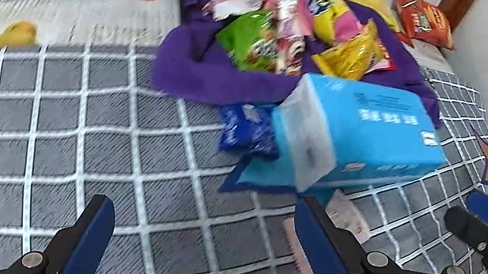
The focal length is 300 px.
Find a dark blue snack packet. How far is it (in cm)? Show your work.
Location: (248, 131)
Opposite edges: (222, 131), (274, 131)
Size in pixels = 274 − 222 = 52 px
Real size ≈ 4.2 cm
Depth = focal length × real size / size in pixels = 300 × 4.2 / 52 = 24.2 cm
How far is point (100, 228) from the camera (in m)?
0.096
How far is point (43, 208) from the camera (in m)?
0.179
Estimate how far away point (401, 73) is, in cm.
35.1
